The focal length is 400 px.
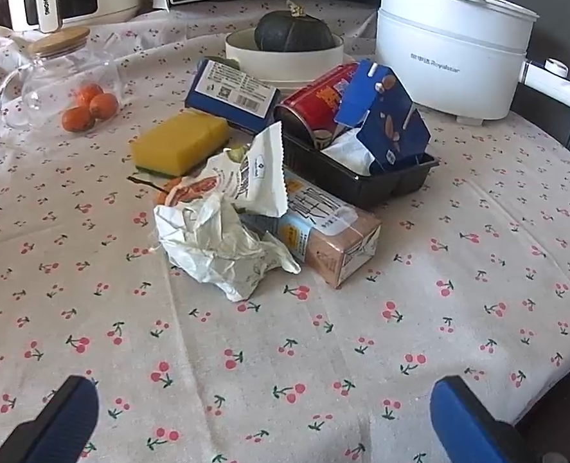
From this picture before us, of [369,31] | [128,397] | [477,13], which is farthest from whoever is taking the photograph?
[369,31]

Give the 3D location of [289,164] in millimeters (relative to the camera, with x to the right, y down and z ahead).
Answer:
(4, -56, 331)

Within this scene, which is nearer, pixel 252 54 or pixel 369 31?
pixel 252 54

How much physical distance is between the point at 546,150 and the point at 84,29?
1.972 feet

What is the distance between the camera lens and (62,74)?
1.276 feet

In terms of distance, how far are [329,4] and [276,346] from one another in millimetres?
562

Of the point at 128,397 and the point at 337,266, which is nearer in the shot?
the point at 128,397

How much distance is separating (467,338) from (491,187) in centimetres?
19.2

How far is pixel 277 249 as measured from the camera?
254mm

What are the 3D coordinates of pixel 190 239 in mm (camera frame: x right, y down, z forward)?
(-54, 4, 222)

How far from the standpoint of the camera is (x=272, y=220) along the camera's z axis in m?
0.268

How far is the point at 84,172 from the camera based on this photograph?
0.362 m

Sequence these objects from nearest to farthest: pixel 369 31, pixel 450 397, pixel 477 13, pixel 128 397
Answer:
pixel 450 397
pixel 128 397
pixel 477 13
pixel 369 31

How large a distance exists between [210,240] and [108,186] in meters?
0.171

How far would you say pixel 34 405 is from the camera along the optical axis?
184 mm

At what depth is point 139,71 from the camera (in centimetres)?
52.3

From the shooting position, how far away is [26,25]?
1.548 feet

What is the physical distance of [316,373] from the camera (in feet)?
0.698

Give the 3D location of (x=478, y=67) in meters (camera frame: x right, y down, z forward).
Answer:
(0.233, -0.202, 0.407)

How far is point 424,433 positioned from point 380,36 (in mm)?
481

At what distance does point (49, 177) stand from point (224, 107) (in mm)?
195

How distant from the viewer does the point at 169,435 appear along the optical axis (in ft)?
0.596
